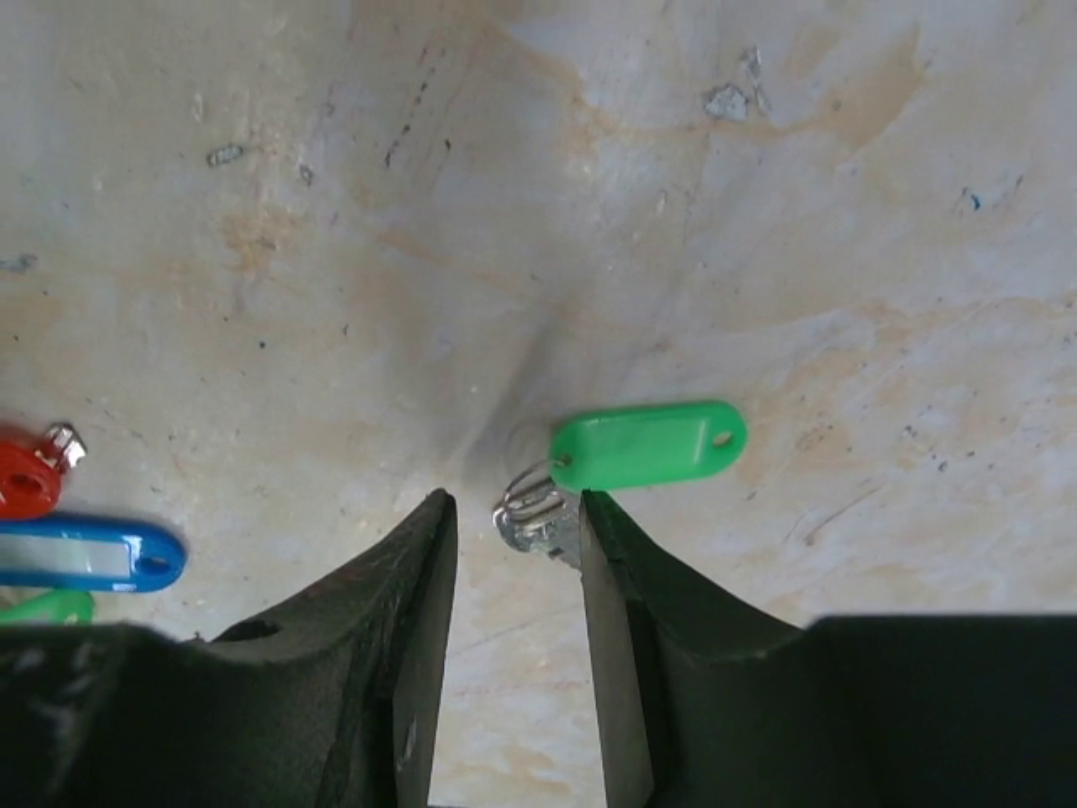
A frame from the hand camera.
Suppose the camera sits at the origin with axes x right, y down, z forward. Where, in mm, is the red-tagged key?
(-106, 13, 136)
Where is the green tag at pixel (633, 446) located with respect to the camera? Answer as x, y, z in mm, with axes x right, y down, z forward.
(23, 9, 157)
